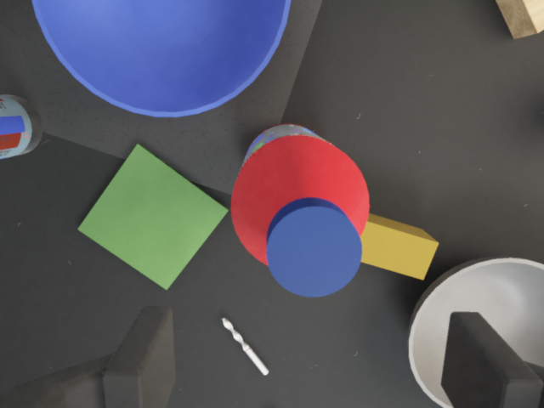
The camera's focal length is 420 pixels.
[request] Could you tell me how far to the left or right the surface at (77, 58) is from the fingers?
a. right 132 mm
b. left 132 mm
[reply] b.
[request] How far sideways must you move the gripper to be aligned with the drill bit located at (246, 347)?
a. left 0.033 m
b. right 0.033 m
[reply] a.
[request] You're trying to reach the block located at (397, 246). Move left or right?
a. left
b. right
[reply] b.
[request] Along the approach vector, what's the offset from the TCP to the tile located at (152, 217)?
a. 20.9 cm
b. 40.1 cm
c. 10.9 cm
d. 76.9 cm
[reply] a.
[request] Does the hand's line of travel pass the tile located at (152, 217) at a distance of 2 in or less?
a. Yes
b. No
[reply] b.
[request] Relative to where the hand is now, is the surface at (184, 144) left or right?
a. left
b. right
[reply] a.
